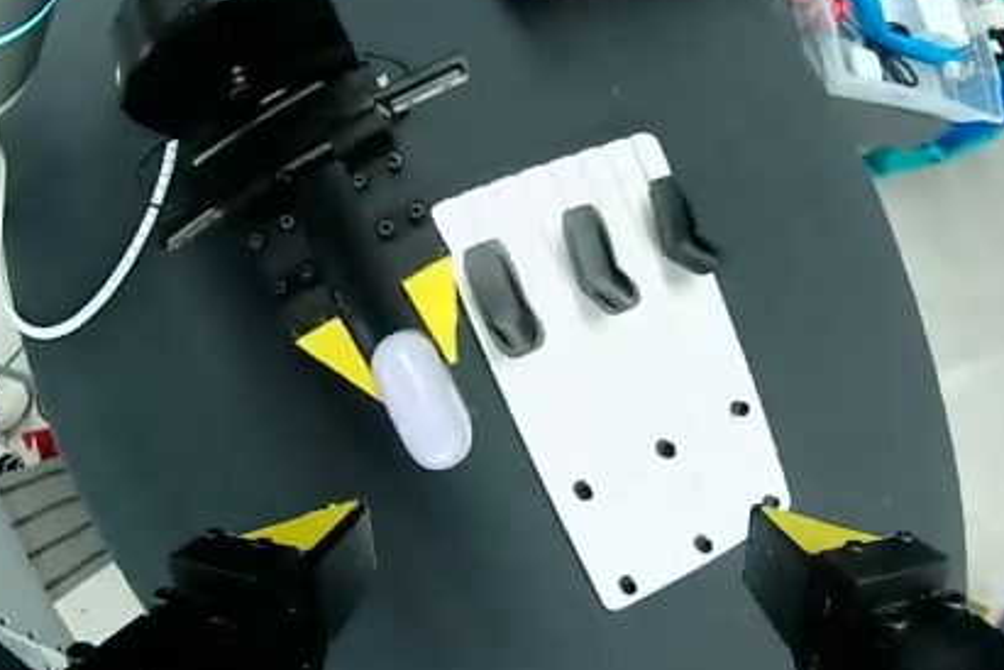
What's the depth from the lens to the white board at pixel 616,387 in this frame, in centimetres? Around 33 centimetres.
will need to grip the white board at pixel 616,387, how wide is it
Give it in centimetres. About 16 centimetres.
